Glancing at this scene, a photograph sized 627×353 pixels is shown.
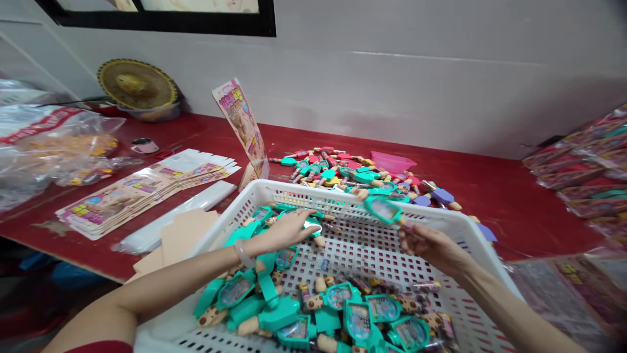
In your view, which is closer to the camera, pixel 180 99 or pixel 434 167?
pixel 434 167

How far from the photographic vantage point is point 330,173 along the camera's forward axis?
66.9 centimetres

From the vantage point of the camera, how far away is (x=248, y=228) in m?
0.415

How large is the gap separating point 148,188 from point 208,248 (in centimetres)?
55.1

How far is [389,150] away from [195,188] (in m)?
1.100

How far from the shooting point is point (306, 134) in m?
1.115

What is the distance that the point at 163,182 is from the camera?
657 millimetres

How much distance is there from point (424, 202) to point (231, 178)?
844 mm

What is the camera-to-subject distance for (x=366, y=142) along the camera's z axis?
3.461 ft

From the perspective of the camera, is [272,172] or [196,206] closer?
[196,206]

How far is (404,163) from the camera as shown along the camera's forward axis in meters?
0.765

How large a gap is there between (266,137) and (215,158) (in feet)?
1.303

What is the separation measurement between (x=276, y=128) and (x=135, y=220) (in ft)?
3.149

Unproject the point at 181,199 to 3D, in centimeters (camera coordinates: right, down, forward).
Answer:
(-50.8, 11.8, 61.3)

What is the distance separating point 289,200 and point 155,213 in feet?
1.662

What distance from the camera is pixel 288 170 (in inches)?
30.49

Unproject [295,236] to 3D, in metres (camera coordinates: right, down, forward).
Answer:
(-0.026, 0.158, 0.311)

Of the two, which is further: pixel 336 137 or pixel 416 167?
pixel 336 137

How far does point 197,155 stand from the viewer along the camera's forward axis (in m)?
0.800

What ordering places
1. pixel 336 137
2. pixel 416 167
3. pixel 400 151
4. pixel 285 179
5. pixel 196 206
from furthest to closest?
1. pixel 336 137
2. pixel 400 151
3. pixel 416 167
4. pixel 285 179
5. pixel 196 206

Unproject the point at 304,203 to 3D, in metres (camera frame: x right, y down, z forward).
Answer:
(-0.016, 0.120, 0.524)

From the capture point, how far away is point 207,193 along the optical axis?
0.613 meters

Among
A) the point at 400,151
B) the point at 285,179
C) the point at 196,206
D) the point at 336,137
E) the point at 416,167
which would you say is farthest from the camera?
the point at 336,137
